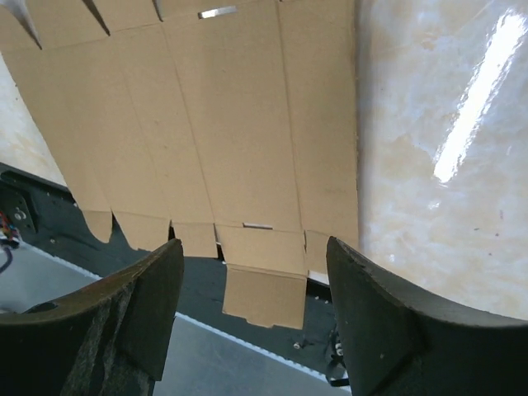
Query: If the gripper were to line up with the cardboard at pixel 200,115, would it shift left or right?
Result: left
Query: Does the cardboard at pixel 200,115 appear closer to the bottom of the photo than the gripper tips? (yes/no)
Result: No.
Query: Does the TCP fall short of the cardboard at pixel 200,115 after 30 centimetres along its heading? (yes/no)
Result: No.
